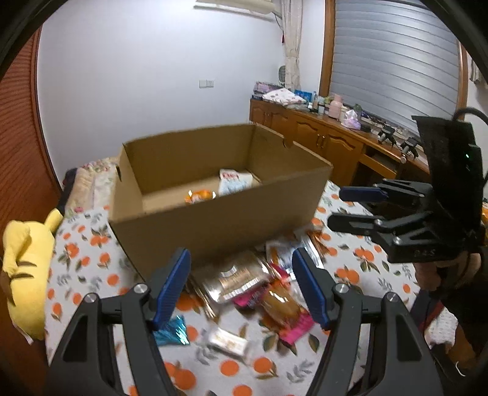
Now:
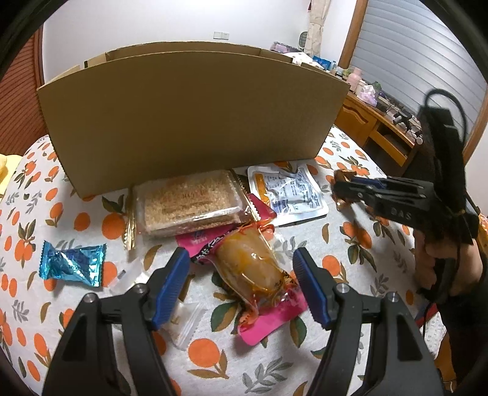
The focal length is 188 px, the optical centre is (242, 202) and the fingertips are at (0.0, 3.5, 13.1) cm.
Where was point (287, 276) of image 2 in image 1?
[301, 307]
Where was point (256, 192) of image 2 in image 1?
[273, 261]
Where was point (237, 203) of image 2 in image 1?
[265, 271]
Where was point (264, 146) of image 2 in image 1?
[274, 227]
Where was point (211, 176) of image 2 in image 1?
[242, 256]
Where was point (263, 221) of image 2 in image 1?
[283, 279]
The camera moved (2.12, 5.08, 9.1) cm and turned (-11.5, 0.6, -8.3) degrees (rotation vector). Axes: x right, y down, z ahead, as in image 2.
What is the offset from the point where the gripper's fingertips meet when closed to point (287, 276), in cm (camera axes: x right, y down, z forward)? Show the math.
Match in image 1: (301, 307)
Lens distortion: too large to triangulate
Estimated depth ≈ 11.5 cm
Right of the camera ≈ 3.0 cm
Down from the camera ≈ 4.9 cm
From the fingertips = (right, down, depth) - fingertips = (3.0, 4.9, 11.5) - (0.0, 3.5, 13.1) = (3.0, 1.4, -1.6) cm
Between the fingers? maybe
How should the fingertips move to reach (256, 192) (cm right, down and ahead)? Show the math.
Match in image 1: (273, 261)
Lens distortion: too large to triangulate
Estimated depth ≈ 17.9 cm
Right of the camera = (x - centre x) * depth / focal length = (256 - 242) * 17.9 / 188 = 1.3 cm
Down from the camera = (y - centre y) * depth / focal length = (192 - 202) * 17.9 / 188 = -1.0 cm
From the fingertips = (right, down, depth) - fingertips = (1.3, -1.0, 17.9) - (0.0, 3.5, 13.1) = (1.3, -4.5, 4.8) cm
Between the fingers? no
